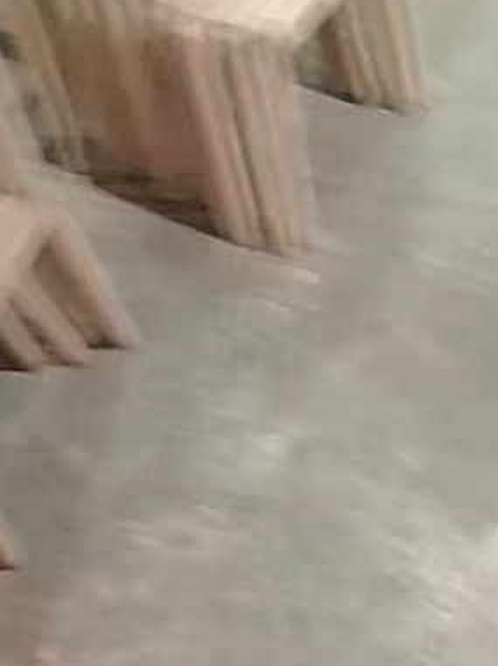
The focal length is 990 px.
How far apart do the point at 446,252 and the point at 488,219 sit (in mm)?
101

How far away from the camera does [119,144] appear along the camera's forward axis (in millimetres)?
1782

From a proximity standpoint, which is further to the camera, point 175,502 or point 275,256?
point 275,256

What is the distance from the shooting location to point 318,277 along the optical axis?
5.668 feet

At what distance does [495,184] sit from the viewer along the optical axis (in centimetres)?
177.8

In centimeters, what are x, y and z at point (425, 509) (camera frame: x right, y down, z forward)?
(27.0, 27.0, 151.0)

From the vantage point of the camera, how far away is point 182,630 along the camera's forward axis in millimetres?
1430

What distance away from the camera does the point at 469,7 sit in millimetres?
1741

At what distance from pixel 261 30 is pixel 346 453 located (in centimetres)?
66.7

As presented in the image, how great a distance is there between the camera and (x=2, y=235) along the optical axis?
4.332ft

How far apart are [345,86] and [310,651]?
1.092 m

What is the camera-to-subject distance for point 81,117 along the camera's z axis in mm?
1782

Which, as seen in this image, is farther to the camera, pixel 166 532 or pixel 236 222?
pixel 236 222

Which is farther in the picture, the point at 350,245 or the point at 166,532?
the point at 350,245

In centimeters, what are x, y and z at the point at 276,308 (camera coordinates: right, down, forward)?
(4.8, -4.2, 167.8)

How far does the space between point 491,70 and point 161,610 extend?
3.604ft

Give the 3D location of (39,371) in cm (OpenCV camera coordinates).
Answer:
(-34.4, 6.3, 161.8)

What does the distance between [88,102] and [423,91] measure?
642mm

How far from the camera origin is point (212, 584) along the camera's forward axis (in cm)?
146.3

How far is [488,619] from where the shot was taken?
55.34 inches

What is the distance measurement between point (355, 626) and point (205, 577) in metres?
0.231
